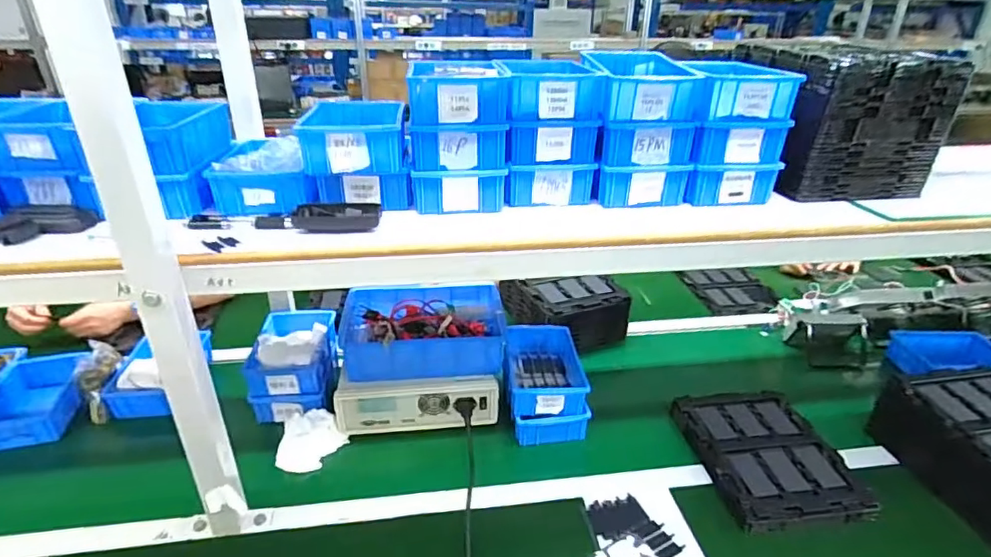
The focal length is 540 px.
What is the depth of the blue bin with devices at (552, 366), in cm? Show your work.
Edge pixels: (547, 325), (547, 417)
Real size ≈ 18.0 cm
Size in pixels = 417 - 325 = 92 px
Depth = focal length · real size / size in pixels = 540 · 18.0 / 92 = 105.7 cm
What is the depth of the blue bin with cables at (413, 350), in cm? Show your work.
Edge pixels: (339, 336), (506, 326)
Real size ≈ 33.4 cm
Size in pixels = √((506 - 339)² + (336 - 326)²) = 167 px
Depth = focal length · real size / size in pixels = 540 · 33.4 / 167 = 108.0 cm
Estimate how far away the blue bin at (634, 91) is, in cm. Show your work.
Edge pixels: (581, 53), (697, 120)
Real size ≈ 21.2 cm
Size in pixels = √((697 - 581)² + (120 - 53)²) = 134 px
Depth = focal length · real size / size in pixels = 540 · 21.2 / 134 = 85.4 cm
